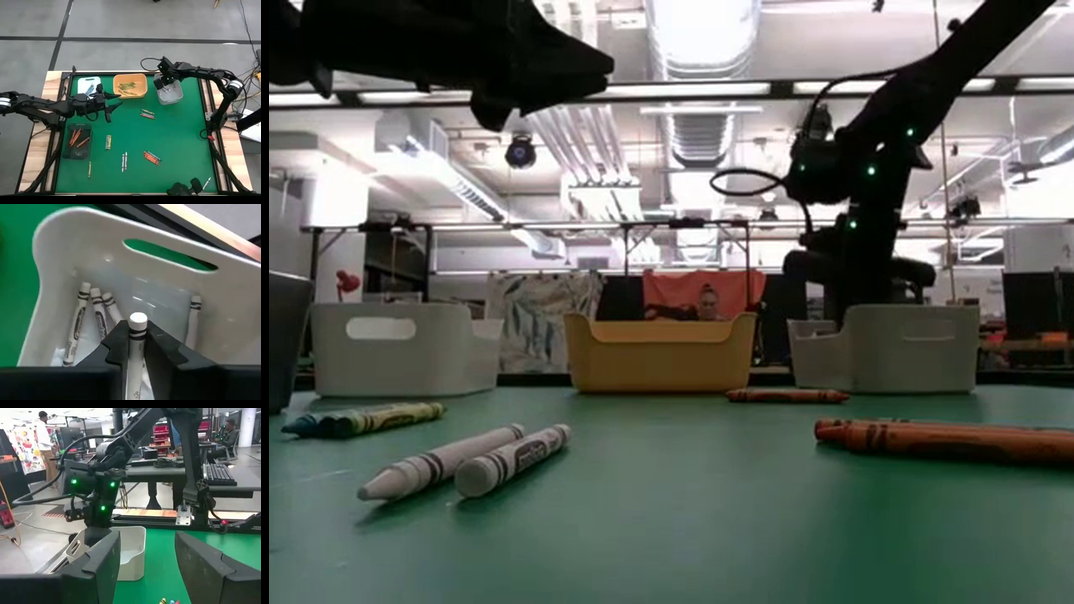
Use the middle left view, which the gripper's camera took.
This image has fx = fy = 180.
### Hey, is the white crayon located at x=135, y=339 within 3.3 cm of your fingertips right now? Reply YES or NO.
YES

